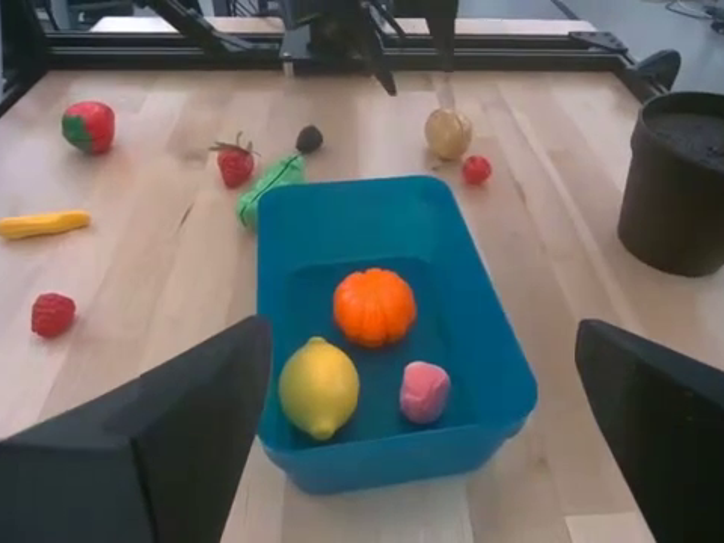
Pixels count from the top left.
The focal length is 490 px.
Width-wise, the orange pumpkin comes in at 5 centimetres.
The real width of the lemon at <319, 376> is roughly 4 centimetres.
